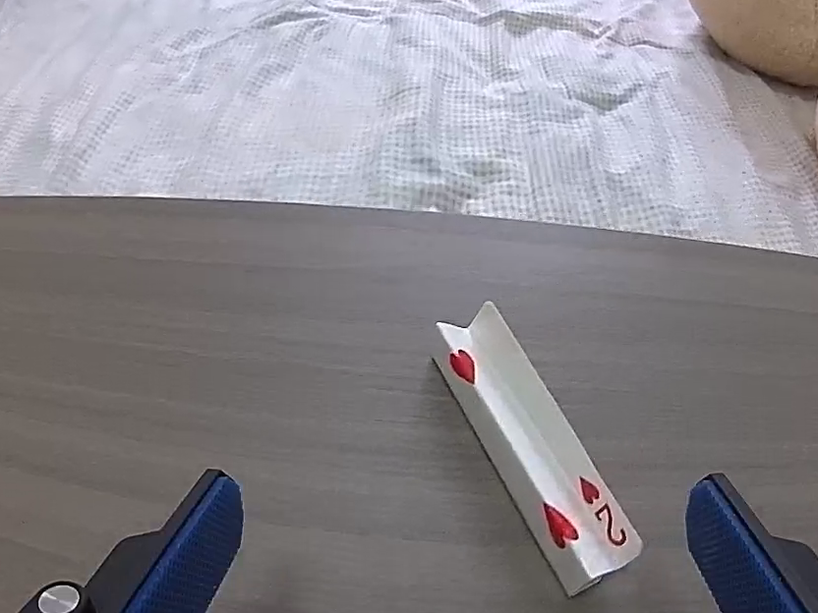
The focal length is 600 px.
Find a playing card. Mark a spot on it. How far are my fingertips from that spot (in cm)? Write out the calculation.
Where the fingertips would meet: at (465, 471), depth ~ 13.1 cm
Playing card: at (576, 523), depth ~ 14.3 cm
Ahead = object depth - fingertip depth = 14.3 - 13.1 = 1.2 cm
Right of the fingertips ~ 2.8 cm
Down from the fingertips ~ 1.8 cm
Distance = sqrt(ahead**2 + right**2 + down**2) = sqrt(1.2**2 + 2.8**2 + 1.8**2) = 3.5 cm
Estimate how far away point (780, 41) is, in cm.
50.3
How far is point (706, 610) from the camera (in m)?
0.144
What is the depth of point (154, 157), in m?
0.391
